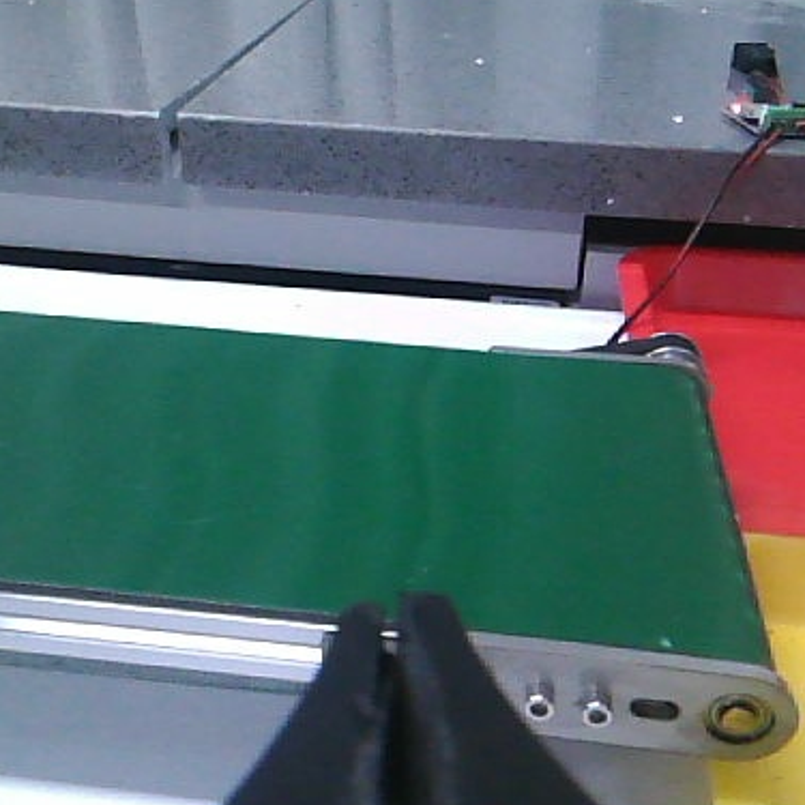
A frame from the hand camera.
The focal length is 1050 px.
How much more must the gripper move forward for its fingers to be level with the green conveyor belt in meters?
Looking down the gripper's axis, the fingertips are behind the green conveyor belt by 0.192 m.
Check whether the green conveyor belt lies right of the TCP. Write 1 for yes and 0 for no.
0
